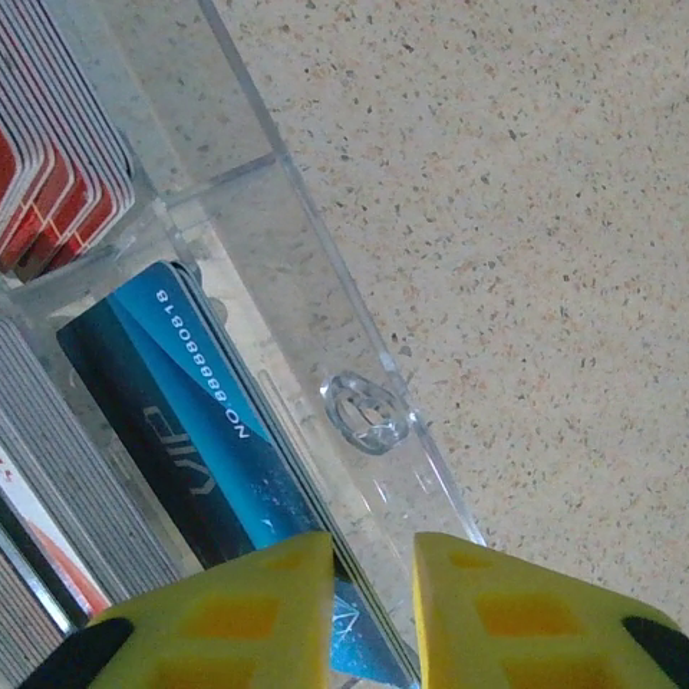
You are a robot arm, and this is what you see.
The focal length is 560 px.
wrist-cam vertical offset from the tool axis to the blue credit card located at <191, 416>: up 2 centimeters
the blue credit card located at <191, 416> observed depth: 9 centimeters
the blue credit card located at <191, 416> horizontal offset from tool tip: left 3 centimeters
